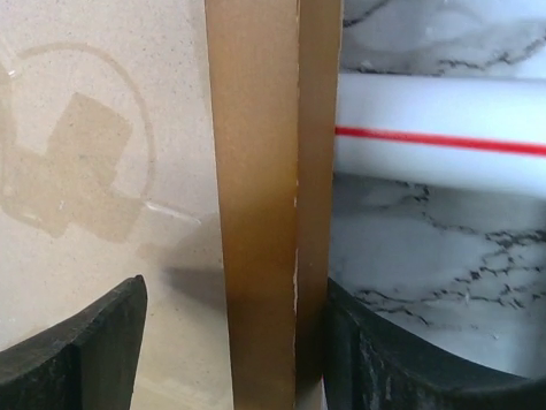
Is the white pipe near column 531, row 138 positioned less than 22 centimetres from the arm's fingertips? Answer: Yes
